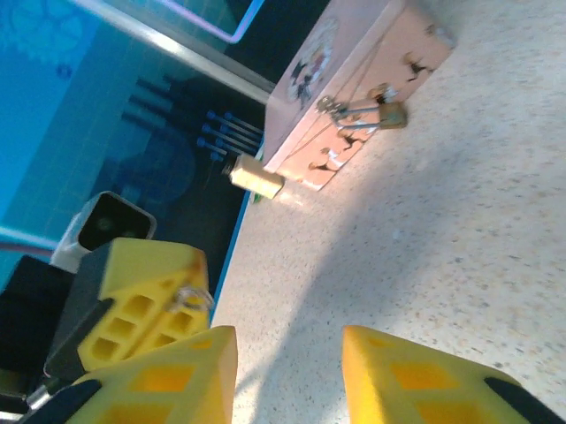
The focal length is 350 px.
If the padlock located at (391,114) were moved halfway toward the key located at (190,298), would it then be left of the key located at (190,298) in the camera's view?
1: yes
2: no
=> 2
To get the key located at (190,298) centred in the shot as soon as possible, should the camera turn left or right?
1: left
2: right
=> 1
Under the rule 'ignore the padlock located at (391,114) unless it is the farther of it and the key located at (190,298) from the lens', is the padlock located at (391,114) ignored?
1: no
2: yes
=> 1
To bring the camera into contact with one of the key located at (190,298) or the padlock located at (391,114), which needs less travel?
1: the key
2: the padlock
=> 1
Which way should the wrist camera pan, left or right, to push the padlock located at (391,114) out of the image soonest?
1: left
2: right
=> 1
